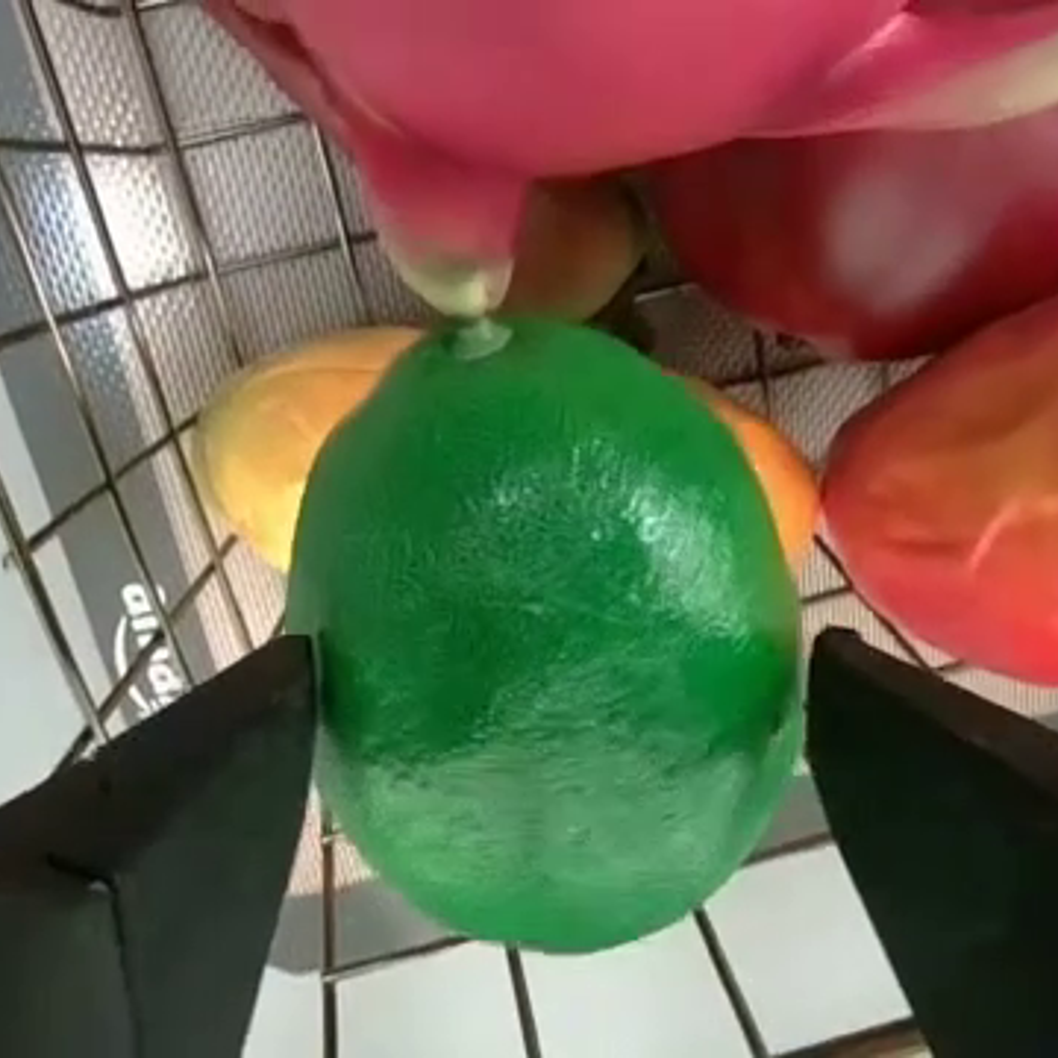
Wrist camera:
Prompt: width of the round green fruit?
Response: 5.2cm

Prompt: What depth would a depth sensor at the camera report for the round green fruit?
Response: 9.4cm

